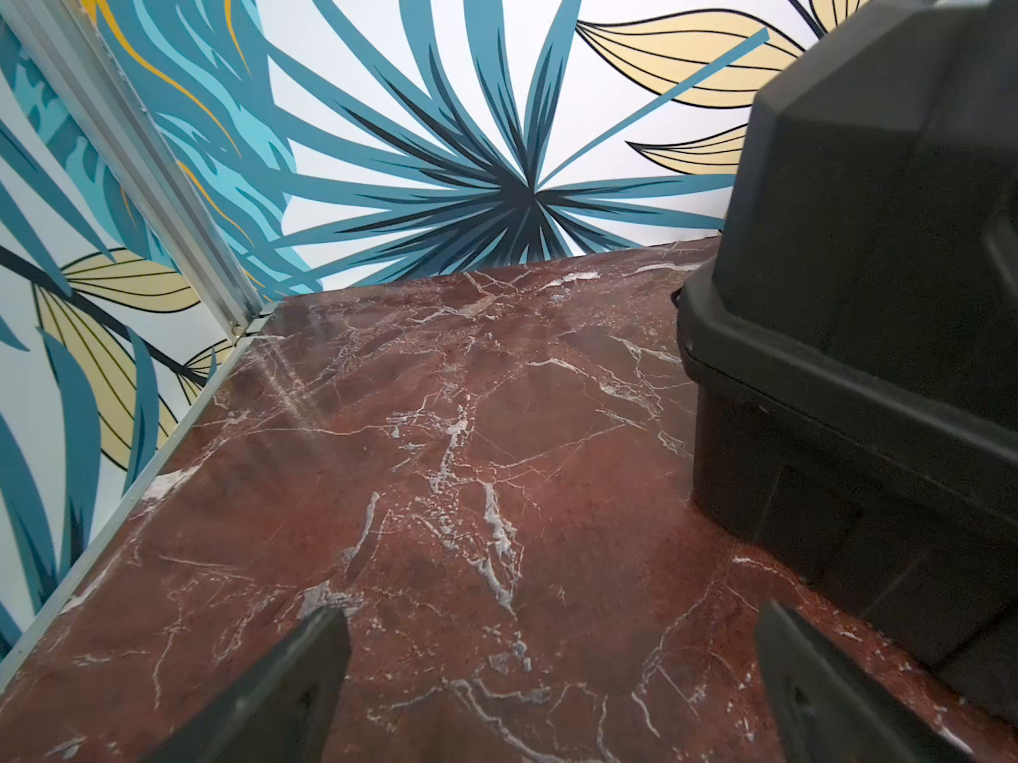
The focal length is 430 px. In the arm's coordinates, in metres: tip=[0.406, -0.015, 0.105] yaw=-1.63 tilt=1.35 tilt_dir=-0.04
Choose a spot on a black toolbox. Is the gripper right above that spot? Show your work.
Black toolbox: at (921, 319)
Where the gripper would land: (570, 740)
Gap right in the picture ≈ 0.086 m
Gap up in the picture ≈ 0.040 m
Picture right, in the arm's axes = (cos(yaw), sin(yaw)) = (cos(-1.63), sin(-1.63)) = (-0.059, -0.998)
Picture up, in the arm's axes = (-sin(yaw), cos(yaw)) = (0.998, -0.059)
Move = gap right × picture right + gap up × picture up = 0.086 × (-0.059, -0.998) + 0.040 × (0.998, -0.059) = (0.035, -0.088) m
Target = tip + move = (0.406, -0.015) + (0.035, -0.088) = (0.441, -0.103) m
Length of the move = √(0.035² + (-0.088)²) = 0.095 m
Lined up (within 0.02 m)? 0.095 ≥ 0.02, so no
